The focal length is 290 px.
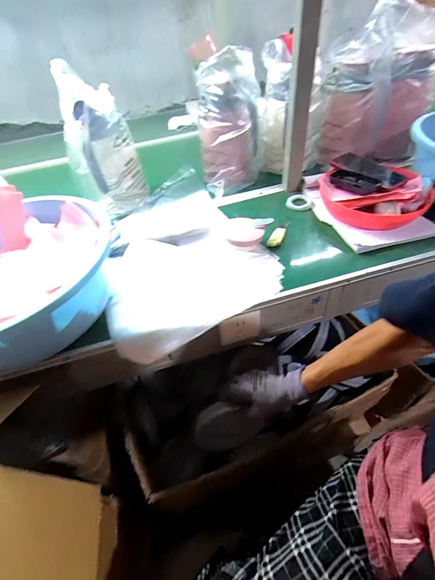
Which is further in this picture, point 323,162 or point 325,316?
point 323,162

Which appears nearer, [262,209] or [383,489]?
[383,489]

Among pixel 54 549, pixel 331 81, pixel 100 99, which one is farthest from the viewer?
pixel 331 81

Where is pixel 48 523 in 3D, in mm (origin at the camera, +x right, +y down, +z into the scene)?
(-214, 295, 362)

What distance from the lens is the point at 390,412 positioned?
843 mm

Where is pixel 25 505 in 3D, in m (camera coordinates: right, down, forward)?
(-0.230, 0.258, 0.342)

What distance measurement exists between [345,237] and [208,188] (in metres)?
0.379

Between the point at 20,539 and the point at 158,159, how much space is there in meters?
1.145

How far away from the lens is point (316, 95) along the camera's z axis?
71.3cm

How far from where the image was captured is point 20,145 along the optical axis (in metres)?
1.154

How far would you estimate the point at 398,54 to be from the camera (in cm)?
71.4

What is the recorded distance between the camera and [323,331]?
2.509ft

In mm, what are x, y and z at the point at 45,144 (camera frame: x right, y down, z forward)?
(-679, -575, 1131)

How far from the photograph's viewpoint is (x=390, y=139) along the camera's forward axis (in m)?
0.793

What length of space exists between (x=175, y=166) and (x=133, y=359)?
910mm

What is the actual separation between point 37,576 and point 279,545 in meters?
0.299

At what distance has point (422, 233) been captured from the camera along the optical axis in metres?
0.578

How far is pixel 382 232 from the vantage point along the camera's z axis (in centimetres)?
58.3

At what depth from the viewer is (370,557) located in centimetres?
37.4

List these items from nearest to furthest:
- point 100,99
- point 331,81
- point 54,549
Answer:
point 54,549 < point 100,99 < point 331,81

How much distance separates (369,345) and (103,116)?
637 millimetres

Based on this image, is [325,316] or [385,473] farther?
[325,316]

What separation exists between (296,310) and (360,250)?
0.567ft
